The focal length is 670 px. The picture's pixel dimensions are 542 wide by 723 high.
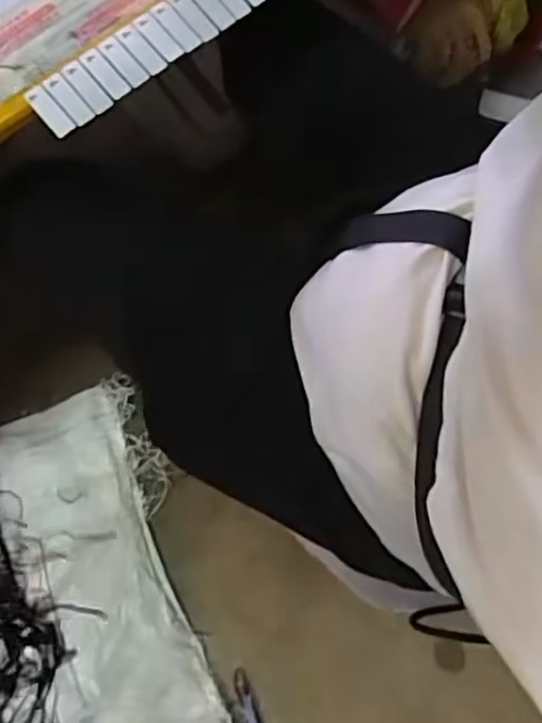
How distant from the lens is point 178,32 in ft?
1.552

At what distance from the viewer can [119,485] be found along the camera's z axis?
101.0cm

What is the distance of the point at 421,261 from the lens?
1.336ft

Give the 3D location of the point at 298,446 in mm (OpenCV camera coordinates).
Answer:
(19, 59, 560)

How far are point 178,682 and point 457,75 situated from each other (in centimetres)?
90.0

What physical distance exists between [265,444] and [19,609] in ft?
0.678

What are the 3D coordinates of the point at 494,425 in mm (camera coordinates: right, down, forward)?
(88, 21, 288)

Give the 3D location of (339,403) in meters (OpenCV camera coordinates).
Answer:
(0.043, 0.021, 0.459)

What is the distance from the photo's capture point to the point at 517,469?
10.43 inches

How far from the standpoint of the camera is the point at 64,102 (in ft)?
1.514

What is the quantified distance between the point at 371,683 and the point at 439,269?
74.2 cm

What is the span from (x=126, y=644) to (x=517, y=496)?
0.837m

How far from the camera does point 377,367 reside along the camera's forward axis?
0.437 meters

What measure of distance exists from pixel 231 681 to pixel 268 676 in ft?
0.159

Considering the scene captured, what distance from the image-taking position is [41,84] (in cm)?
46.0

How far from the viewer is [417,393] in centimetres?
41.3

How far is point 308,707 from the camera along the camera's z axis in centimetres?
98.1
